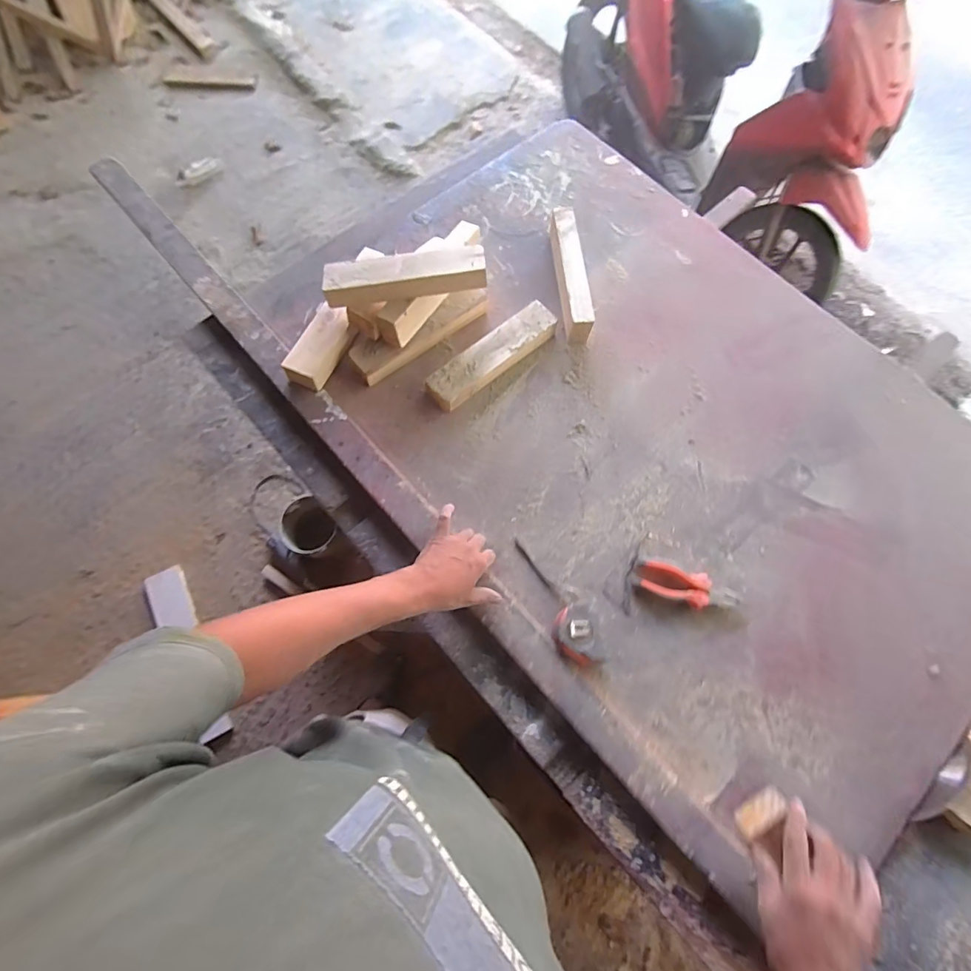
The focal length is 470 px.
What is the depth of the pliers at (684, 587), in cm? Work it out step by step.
Edges: (630, 570), (739, 603)
True span parallel to the image plane ≈ 16.5 cm
Span in pixels = √((739 - 630)² + (603 - 570)²) = 114 px
Depth = focal length · true span / span in pixels = 470 · 16.5 / 114 = 68.0 cm
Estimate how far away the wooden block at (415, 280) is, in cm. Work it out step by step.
Edges: (322, 288), (485, 265)
True span parallel to the image plane ≈ 25.2 cm
Span in pixels = √((485 - 322)² + (288 - 265)²) = 165 px
Depth = focal length · true span / span in pixels = 470 · 25.2 / 165 = 71.8 cm
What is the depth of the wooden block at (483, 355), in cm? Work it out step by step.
Edges: (433, 399), (551, 312)
True span parallel to the image plane ≈ 24.7 cm
Span in pixels = √((551 - 433)² + (399 - 312)²) = 147 px
Depth = focal length · true span / span in pixels = 470 · 24.7 / 147 = 79.0 cm
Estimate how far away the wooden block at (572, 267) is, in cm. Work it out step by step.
Edges: (561, 207), (582, 344)
True span parallel to the image plane ≈ 25.0 cm
Span in pixels = √((582 - 561)² + (344 - 207)²) = 139 px
Depth = focal length · true span / span in pixels = 470 · 25.0 / 139 = 84.5 cm
